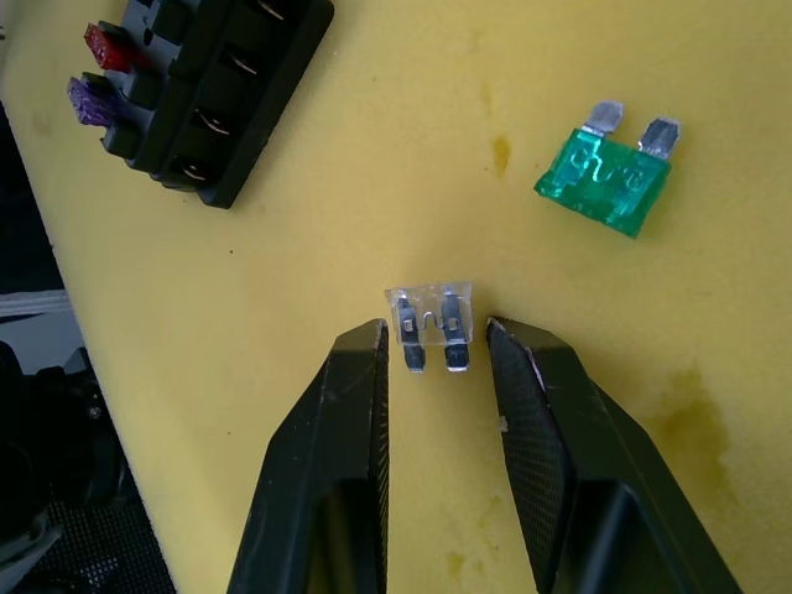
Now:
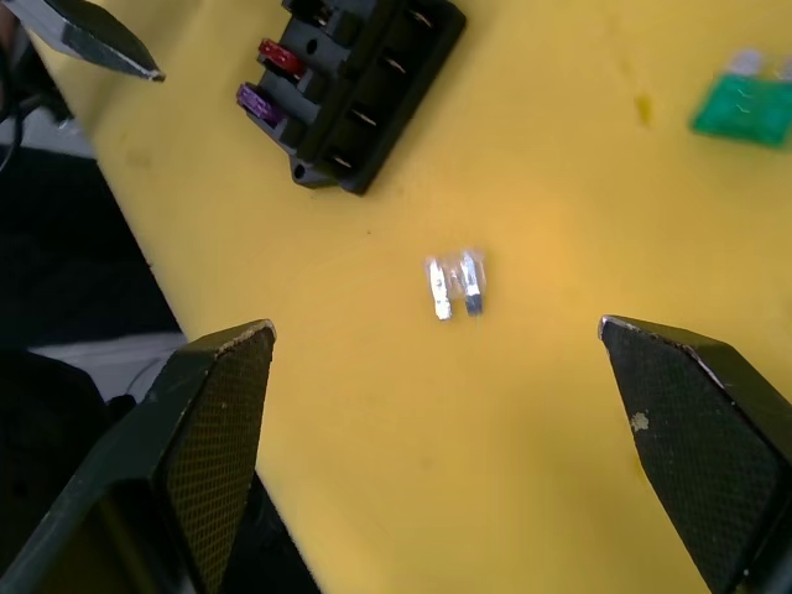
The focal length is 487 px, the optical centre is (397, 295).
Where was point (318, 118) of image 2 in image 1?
[153, 125]
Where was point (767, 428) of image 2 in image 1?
on the gripper
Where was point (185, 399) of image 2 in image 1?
on the gripper
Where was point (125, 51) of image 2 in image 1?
out of view
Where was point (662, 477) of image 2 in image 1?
on the gripper
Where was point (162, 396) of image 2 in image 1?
on the gripper
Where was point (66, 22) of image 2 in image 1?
out of view
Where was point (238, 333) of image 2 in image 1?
on the gripper
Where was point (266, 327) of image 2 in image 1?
on the gripper
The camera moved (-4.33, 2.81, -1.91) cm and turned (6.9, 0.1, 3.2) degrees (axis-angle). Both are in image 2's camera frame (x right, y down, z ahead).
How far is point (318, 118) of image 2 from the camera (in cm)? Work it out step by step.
Same point in image 1: (153, 125)
Lens distortion: small
Corrected for the turn = (153, 125) rotated by (-6.9, -0.1, -3.2) degrees = (153, 202)
Shift in x = 153 − 318 = -165 px
Pixels from centre = 153 − 397 = -244 px
Depth = (focal length × move right − pixels from centre × move ahead) / shift = (487 × (-4.33) − (-244) × (-1.91)) / (-165) = (-2108.71 − 466.04) / (-165) = -2574.75 / (-165) = 15.6 cm
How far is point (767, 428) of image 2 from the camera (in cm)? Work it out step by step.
Same point in image 1: it moves with the camera, so can't triangulate
Depth ≈ 6.1 cm
